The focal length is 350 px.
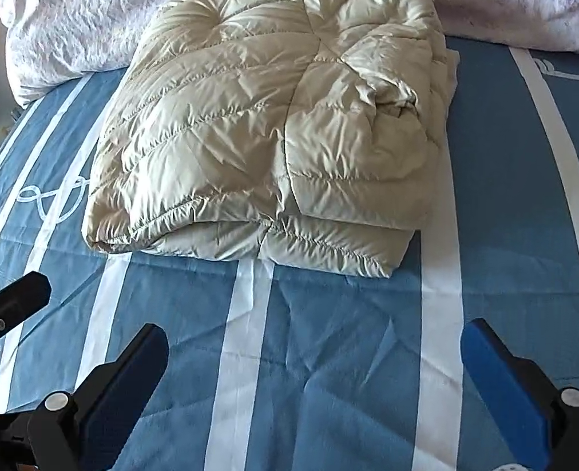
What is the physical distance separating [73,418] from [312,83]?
0.214 meters

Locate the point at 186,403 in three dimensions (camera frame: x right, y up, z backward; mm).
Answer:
(-75, -119, -225)

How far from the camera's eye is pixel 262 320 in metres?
0.243

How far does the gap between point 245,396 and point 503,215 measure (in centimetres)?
23.2

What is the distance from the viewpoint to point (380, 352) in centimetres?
21.5

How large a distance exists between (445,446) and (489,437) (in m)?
0.030

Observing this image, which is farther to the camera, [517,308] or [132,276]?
[132,276]

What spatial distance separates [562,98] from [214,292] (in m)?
0.399

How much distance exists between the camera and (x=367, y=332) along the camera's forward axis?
8.79 inches

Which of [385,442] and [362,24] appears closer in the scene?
[385,442]

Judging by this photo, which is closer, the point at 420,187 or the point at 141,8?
the point at 420,187

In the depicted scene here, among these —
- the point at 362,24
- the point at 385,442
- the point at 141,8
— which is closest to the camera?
the point at 385,442

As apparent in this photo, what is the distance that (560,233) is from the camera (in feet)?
0.716

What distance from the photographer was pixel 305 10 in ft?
0.852

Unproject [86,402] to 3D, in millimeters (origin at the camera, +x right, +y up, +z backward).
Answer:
(-51, -42, -71)

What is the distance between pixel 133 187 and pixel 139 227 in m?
0.029

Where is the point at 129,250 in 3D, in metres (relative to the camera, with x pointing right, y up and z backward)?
(-0.131, -0.013, -0.269)

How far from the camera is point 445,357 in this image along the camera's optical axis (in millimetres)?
204

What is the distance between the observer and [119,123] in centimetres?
26.0

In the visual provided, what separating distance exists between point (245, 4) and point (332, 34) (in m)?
0.089

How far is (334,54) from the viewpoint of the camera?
0.228 meters

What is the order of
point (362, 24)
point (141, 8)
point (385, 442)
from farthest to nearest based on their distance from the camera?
point (141, 8) > point (362, 24) > point (385, 442)

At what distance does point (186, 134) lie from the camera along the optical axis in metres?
0.209
